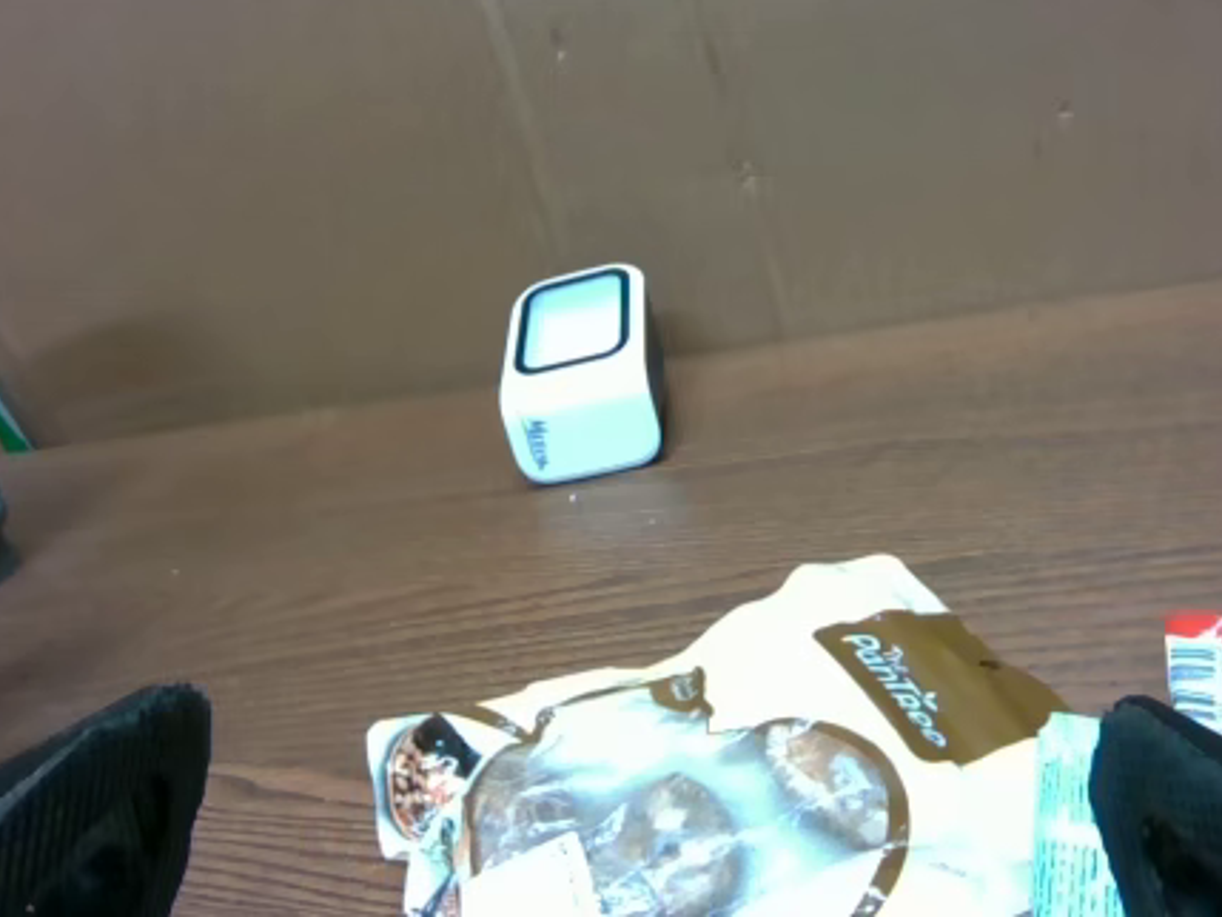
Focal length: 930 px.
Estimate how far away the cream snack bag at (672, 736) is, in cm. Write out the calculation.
Physical span: about 22.5 cm
Endpoints: (368, 736), (1029, 736)
Span in the image = 1029 - 368 = 661 px
Depth = focal length * physical span / span in the image = 930 * 22.5 / 661 = 31.7 cm
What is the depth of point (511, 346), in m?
0.569
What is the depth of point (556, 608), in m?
0.441
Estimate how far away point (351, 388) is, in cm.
79.3
